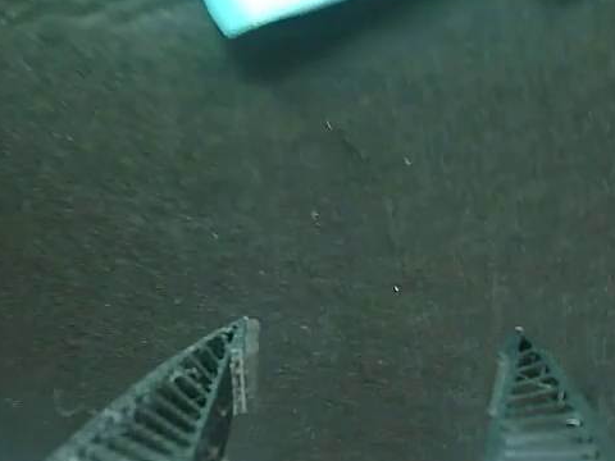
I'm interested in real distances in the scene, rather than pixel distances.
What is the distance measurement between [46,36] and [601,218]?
200 millimetres

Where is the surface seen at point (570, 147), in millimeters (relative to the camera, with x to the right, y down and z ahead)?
(90, -28, 207)

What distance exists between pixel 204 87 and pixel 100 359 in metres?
0.11

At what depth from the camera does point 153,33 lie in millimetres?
189

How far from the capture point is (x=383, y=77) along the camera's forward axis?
19.8 cm

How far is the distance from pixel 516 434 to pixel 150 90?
15.4cm

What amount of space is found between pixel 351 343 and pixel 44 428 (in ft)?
0.43

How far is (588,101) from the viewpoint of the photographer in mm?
203

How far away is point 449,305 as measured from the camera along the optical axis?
223 millimetres

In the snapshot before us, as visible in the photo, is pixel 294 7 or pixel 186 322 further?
pixel 186 322

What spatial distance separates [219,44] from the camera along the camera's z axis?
19.2 cm

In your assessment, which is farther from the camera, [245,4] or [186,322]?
[186,322]

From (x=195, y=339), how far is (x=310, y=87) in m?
0.10

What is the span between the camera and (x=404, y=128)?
0.20 m

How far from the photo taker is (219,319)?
221 mm

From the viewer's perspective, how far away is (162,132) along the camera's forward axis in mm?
199

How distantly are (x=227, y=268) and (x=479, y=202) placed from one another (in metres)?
0.09

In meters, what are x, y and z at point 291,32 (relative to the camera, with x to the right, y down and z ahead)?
(-0.005, -0.065, 0.192)

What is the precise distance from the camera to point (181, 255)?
21.3 cm

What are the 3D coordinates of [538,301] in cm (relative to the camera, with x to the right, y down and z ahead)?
(8.6, 2.7, 22.4)
